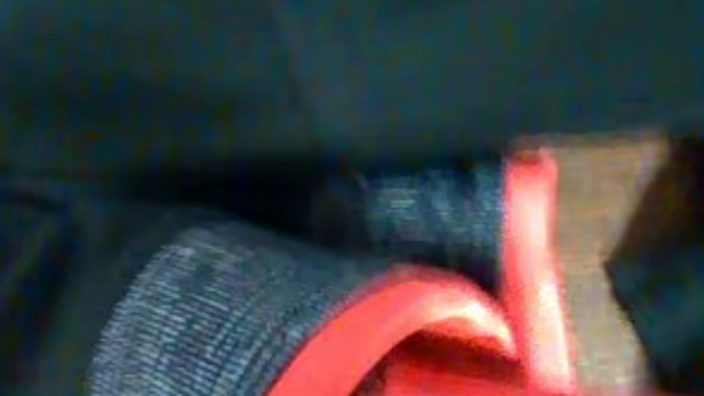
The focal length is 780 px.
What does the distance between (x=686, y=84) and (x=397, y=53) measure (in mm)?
49

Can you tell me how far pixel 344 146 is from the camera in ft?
0.461

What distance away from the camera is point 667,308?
0.169m

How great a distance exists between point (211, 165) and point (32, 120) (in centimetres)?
4.1

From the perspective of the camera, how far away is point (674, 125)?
0.146 meters

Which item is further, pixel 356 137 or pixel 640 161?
pixel 640 161

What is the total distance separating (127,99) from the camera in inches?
5.77

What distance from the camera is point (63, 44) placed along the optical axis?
14.8 cm

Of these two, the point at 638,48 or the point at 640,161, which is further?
the point at 640,161

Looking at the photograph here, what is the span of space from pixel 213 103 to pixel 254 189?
20 millimetres

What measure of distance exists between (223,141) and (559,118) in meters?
0.060

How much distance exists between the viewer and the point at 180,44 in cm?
14.2

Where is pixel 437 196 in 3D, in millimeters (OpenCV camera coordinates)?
(16, 0, 155)

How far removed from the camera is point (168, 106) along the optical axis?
145 mm

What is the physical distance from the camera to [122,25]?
0.471ft

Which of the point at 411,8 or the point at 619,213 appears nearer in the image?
the point at 411,8

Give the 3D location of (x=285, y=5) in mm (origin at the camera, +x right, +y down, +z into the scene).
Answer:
(-12, -33, 137)

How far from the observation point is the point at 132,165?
149 millimetres

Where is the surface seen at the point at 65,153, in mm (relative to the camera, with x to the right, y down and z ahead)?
(-59, -9, 153)
